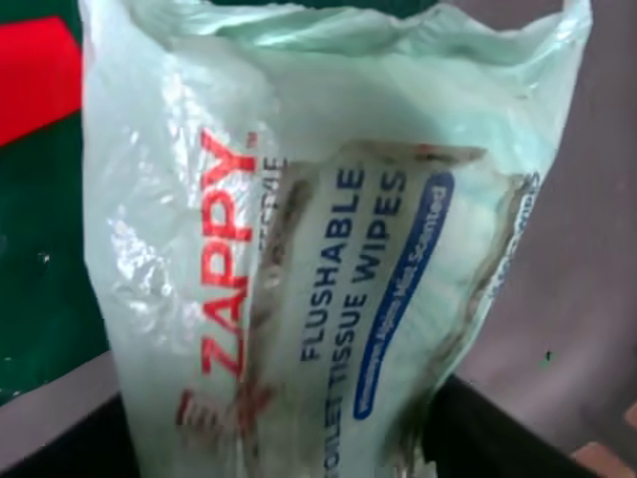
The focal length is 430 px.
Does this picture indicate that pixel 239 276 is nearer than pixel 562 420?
Yes

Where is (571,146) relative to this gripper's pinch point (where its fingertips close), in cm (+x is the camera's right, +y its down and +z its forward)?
(6.6, -5.6, 1.1)

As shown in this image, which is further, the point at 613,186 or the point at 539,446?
the point at 613,186

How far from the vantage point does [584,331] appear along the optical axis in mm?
130

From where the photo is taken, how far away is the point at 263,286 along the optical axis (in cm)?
6.3

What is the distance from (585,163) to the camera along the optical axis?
4.31 inches

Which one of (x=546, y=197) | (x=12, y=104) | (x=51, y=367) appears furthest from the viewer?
(x=546, y=197)

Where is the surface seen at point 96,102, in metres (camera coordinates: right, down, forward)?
(-0.032, -0.019, 0.060)

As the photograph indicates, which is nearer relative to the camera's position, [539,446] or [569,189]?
[539,446]

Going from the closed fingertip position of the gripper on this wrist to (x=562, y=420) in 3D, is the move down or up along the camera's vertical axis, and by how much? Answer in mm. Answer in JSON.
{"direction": "down", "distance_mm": 20}

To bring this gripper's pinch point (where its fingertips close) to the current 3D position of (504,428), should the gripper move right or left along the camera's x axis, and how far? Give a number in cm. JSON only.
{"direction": "right", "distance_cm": 3.4}

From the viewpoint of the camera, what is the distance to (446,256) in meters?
0.07

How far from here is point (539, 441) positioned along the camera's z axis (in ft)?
0.21

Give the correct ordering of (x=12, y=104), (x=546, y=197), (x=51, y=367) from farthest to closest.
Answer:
(x=546, y=197) > (x=51, y=367) > (x=12, y=104)

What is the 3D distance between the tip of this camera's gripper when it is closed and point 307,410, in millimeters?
23

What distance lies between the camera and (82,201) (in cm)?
6.7

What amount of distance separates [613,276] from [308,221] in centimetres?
10.8

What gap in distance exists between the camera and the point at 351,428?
0.252 feet

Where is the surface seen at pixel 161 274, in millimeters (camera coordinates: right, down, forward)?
(-23, 5, 62)

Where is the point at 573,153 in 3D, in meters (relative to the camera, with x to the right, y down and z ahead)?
(0.062, -0.021, 0.107)

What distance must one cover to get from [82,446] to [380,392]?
48 millimetres

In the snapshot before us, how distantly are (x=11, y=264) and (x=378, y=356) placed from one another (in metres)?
0.06

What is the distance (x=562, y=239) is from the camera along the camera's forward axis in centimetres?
11.7

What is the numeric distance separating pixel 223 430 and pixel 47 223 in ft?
0.14

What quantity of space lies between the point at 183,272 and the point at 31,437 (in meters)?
0.06

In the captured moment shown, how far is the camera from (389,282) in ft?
0.23

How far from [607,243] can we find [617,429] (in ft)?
0.17
